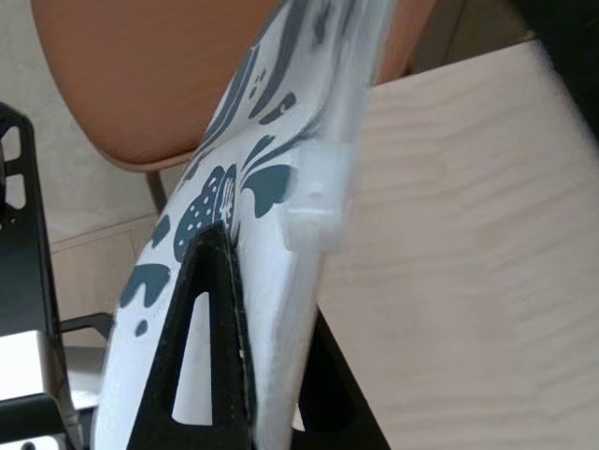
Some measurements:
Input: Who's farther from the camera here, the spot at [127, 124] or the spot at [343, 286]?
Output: The spot at [127, 124]
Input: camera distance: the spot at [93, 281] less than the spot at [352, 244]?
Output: No
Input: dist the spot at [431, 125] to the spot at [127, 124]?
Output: Approx. 459 mm
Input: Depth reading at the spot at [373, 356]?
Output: Approx. 299 mm
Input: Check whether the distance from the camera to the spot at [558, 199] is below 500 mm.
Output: Yes
